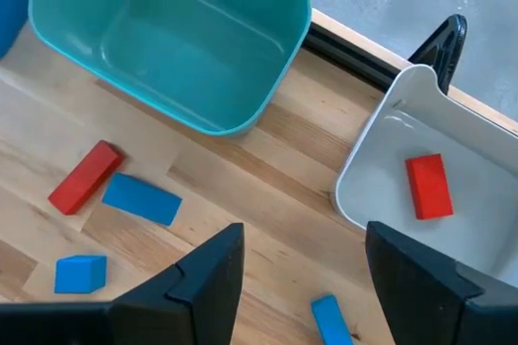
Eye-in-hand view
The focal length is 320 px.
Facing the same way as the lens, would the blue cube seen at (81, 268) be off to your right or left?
left
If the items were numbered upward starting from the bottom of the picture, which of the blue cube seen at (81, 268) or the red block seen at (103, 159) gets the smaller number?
the blue cube
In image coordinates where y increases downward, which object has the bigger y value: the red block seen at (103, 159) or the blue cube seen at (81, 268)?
the blue cube
